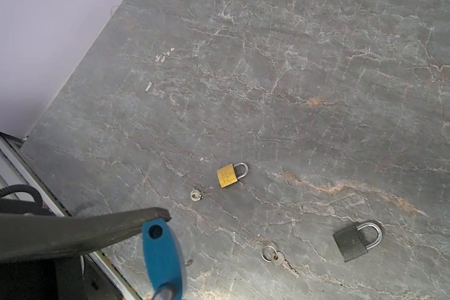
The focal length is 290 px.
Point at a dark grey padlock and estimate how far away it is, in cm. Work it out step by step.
Location: (348, 241)
Edges: (338, 248), (381, 229)
Size in pixels = √((381 − 338)² + (248 − 229)²) = 47 px
True size ≈ 5.3 cm
Distance from the camera = focal length × true size / size in pixels = 290 × 5.3 / 47 = 32.7 cm
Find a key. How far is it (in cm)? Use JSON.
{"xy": [280, 260], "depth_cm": 35.3}
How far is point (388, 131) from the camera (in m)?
0.35
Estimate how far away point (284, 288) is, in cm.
34.7
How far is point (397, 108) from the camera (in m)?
0.35
